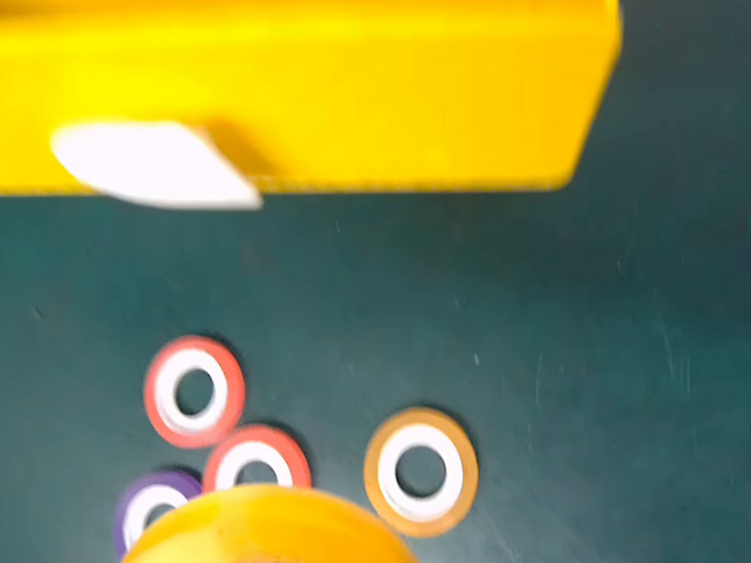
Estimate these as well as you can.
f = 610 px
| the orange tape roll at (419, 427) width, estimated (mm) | 54 |
